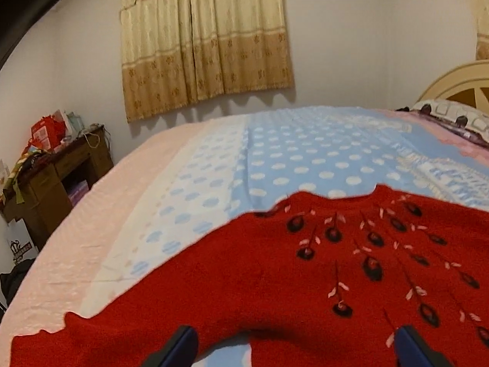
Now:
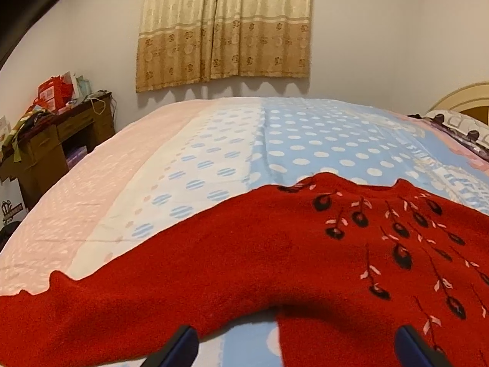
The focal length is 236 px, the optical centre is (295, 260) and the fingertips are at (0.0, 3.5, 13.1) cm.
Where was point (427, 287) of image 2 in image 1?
[398, 297]
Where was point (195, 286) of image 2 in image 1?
[183, 317]
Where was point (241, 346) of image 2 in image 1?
[221, 366]
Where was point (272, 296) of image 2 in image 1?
[246, 322]
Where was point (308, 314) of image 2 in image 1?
[277, 336]
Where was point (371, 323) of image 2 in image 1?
[336, 340]
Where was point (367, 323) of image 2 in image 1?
[333, 340]
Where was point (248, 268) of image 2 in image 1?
[226, 297]
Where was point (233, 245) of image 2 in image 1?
[214, 276]
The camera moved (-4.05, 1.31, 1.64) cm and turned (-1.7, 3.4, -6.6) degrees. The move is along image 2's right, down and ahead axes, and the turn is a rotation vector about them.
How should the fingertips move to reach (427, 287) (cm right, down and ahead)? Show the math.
Same point in image 1: (398, 297)
Lens distortion: too large to triangulate
Depth by eye ≈ 18.2 cm
Right of the camera ≈ 11.6 cm
Down from the camera ≈ 2.4 cm
Offset = (right, down, depth) - fingertips = (11.6, 2.4, 18.2) - (0.0, 3.5, 13.1) = (11.6, -1.1, 5.1) cm
Would closing now pinch that exact spot? no
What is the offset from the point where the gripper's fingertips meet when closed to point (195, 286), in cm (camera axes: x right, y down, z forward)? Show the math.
Same point in image 1: (183, 317)
Lens distortion: too large to triangulate
Depth by eye ≈ 16.8 cm
Right of the camera ≈ -7.6 cm
Down from the camera ≈ 2.0 cm
Offset = (right, down, depth) - fingertips = (-7.6, 2.0, 16.8) - (0.0, 3.5, 13.1) = (-7.6, -1.5, 3.7) cm
Would closing now pinch that exact spot? no
